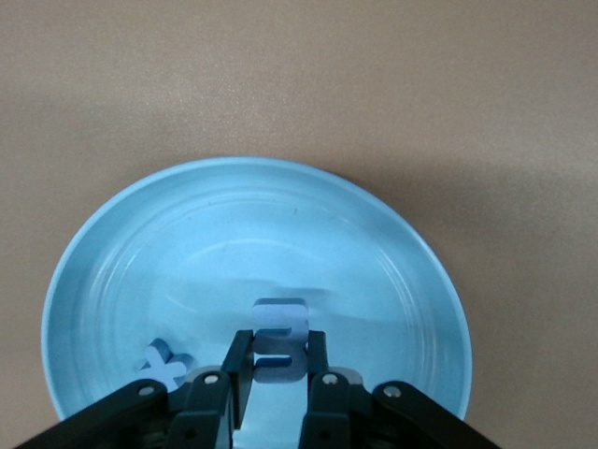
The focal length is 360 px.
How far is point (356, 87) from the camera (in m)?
0.17
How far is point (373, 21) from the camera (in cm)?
15.9
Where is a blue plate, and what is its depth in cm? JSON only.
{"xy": [173, 262], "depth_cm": 18.1}
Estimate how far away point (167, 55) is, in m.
0.17
